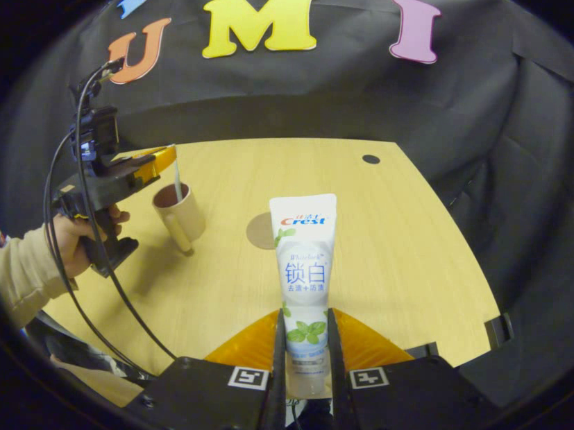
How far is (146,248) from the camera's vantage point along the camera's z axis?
385 mm

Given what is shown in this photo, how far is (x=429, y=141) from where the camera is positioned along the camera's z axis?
644mm

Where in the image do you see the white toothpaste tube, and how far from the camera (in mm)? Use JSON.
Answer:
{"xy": [303, 263], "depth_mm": 127}

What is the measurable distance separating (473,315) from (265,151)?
698 mm

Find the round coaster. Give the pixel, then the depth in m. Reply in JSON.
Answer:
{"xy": [259, 230], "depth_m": 0.414}

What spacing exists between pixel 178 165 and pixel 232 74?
0.37 metres

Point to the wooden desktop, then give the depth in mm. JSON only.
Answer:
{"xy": [406, 250], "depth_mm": 361}

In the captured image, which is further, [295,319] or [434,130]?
[434,130]

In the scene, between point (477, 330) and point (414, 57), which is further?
point (414, 57)

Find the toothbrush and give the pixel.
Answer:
[178,182]

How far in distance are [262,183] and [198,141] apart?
404mm

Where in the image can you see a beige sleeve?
(30, 268)

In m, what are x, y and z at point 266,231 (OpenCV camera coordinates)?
(-0.038, 0.036, 0.411)

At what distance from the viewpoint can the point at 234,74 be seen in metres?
0.56

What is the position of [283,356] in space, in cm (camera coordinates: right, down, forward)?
(-0.4, 8.1, 9.2)

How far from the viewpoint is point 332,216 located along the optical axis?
0.13 meters

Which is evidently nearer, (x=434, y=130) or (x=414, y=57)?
(x=414, y=57)

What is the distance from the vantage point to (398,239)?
0.38 metres

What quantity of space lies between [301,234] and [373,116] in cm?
68.0

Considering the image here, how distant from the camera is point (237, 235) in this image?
0.41 meters

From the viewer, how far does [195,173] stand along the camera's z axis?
57.4 cm

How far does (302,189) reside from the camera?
50.5 centimetres

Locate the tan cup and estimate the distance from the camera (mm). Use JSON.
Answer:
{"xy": [180, 216], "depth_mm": 346}
